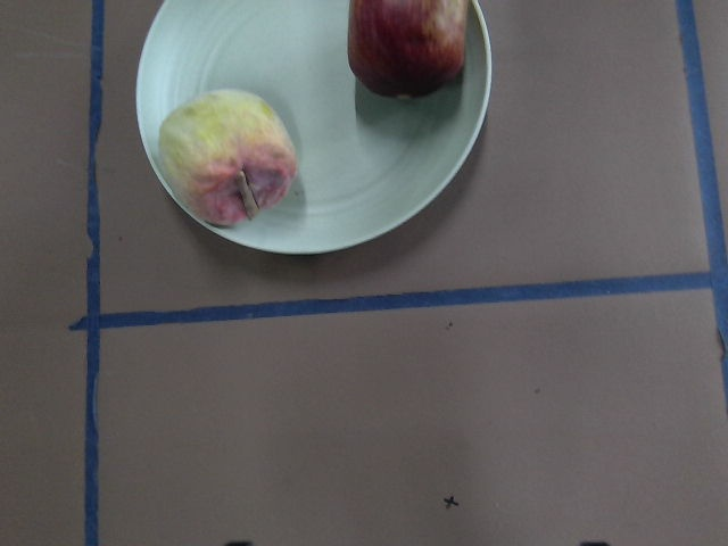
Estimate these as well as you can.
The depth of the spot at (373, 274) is 34 centimetres.
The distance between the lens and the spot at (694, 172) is 32 centimetres.
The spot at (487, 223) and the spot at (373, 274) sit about 8 centimetres from each other.
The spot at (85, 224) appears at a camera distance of 38 centimetres.
